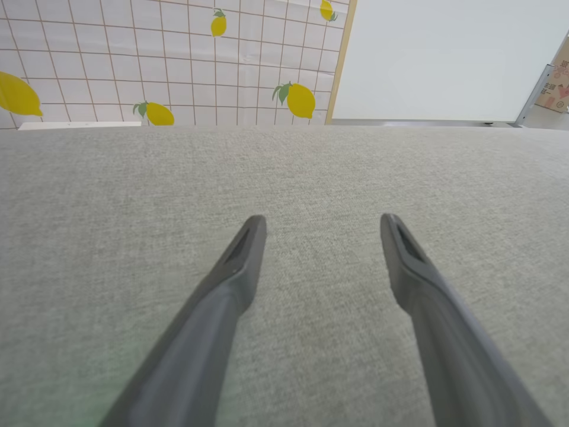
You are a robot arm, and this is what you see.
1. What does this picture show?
It shows a gripper's two fingers above a bare grey surface, with a lemon-patterned backdrop and a white panel behind it.
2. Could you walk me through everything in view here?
Two dark grey gripper fingers reach over a broad, empty grey surface. Behind it on the left is a white backdrop with a grid of thin lines and yellow lemons, and on the right is a plain white panel.
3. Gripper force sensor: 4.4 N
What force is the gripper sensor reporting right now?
4.4 N
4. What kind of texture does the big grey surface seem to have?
It has a fine, speckled texture that looks a bit like fabric.
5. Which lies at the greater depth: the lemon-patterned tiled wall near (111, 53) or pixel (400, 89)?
pixel (400, 89)
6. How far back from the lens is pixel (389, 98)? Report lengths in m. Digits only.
0.984
